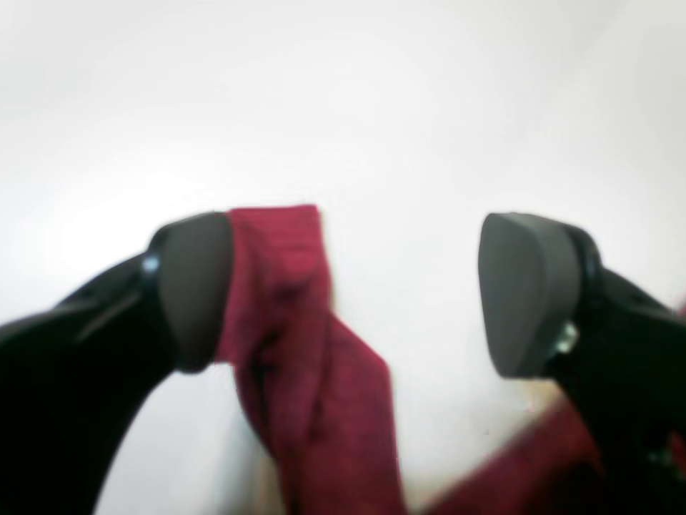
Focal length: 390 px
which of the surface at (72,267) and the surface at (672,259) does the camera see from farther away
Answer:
The farther one is the surface at (672,259).
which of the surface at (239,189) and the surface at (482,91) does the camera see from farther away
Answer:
The farther one is the surface at (482,91).
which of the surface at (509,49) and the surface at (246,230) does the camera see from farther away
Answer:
The farther one is the surface at (509,49).
